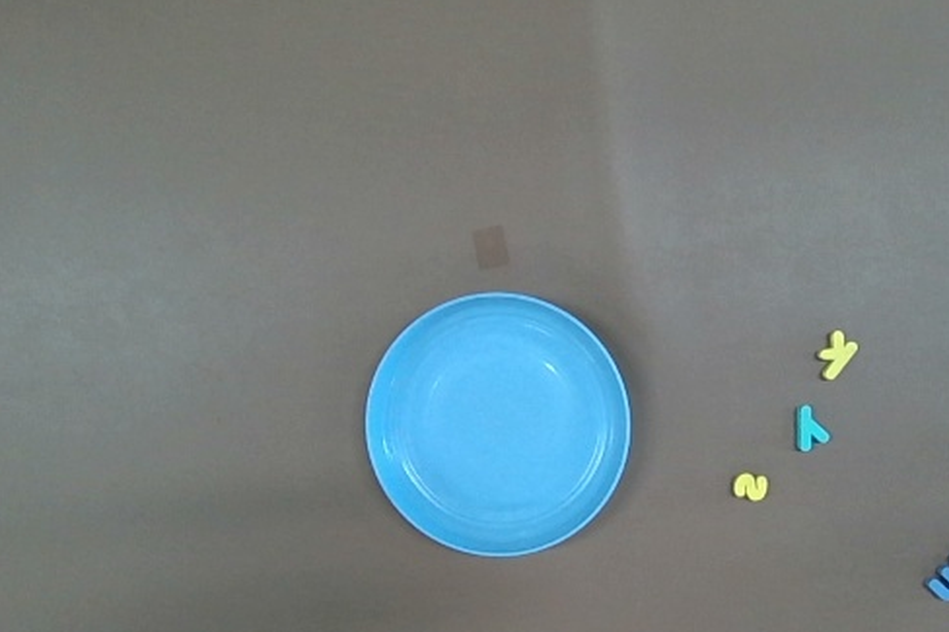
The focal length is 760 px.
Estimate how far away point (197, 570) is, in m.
0.602
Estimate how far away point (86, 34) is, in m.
0.563
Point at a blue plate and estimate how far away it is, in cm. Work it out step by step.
Location: (500, 426)
Edge pixels: (404, 330), (592, 518)
Size in the image = √((592 - 404)² + (518 - 330)²) = 266 px
Physical size ≈ 19.9 cm
Depth = focal length · physical size / size in the image = 760 · 19.9 / 266 = 56.9 cm
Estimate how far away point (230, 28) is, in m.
0.560
